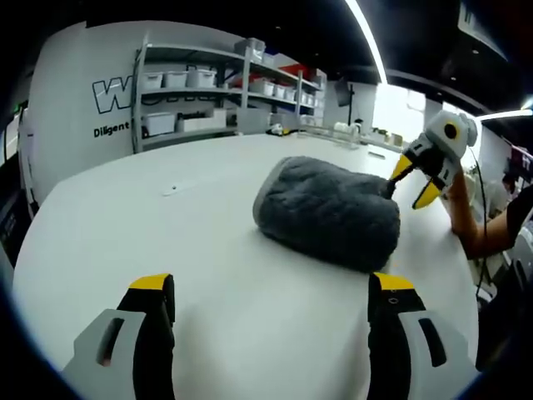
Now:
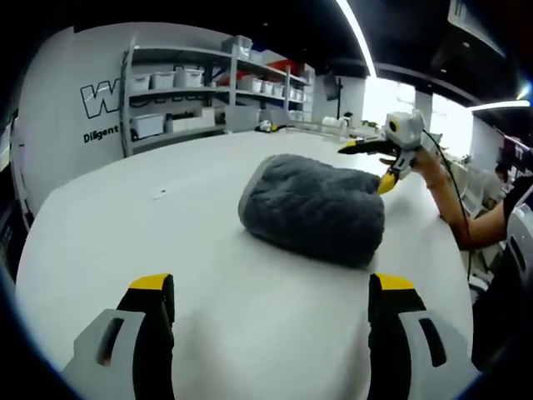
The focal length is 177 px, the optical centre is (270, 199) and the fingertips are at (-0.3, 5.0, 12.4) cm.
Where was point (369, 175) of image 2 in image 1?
[384, 181]
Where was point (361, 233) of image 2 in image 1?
[377, 237]
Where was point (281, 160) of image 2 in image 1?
[297, 162]
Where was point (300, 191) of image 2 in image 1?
[317, 192]
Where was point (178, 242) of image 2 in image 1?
[187, 241]
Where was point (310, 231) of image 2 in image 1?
[326, 233]
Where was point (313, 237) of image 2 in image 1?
[329, 240]
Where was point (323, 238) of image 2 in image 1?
[339, 241]
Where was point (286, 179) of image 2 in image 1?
[303, 180]
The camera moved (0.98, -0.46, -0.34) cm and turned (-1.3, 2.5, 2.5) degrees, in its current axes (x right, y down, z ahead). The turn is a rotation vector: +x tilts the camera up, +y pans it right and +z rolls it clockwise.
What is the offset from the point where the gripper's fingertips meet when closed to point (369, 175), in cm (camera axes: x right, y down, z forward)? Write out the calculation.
Match in image 1: (384, 181)
Lens distortion: too large to triangulate
Depth by eye: about 21.6 cm
Right of the camera: about 13.7 cm
Down from the camera: about -3.3 cm
From the fingertips = (right, down, depth) - fingertips = (13.7, -3.3, 21.6) - (-0.3, 5.0, 12.4) = (14.0, -8.3, 9.2) cm
If I closed now, would that point be between the fingertips? no
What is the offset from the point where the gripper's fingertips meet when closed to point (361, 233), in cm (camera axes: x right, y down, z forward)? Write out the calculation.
Match in image 1: (377, 237)
Lens distortion: too large to triangulate
Depth by eye: about 16.4 cm
Right of the camera: about 9.5 cm
Down from the camera: about 3.5 cm
From the fingertips = (right, down, depth) - fingertips = (9.5, 3.5, 16.4) - (-0.3, 5.0, 12.4) = (9.8, -1.5, 4.0) cm
If I closed now, would that point be between the fingertips? no
